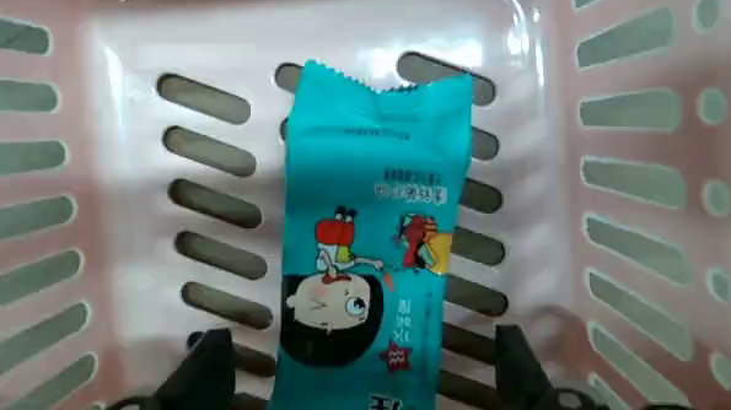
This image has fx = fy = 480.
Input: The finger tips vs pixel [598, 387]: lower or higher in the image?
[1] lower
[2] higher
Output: 2
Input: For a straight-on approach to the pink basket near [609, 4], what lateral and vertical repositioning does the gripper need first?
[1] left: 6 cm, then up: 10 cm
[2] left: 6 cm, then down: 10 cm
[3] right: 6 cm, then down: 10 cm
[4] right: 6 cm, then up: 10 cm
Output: 4
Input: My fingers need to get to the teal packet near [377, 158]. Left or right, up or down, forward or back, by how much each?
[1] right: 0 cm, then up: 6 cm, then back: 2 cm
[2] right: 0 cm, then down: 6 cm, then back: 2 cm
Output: 1
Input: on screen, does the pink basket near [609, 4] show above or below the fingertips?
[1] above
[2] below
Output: 1
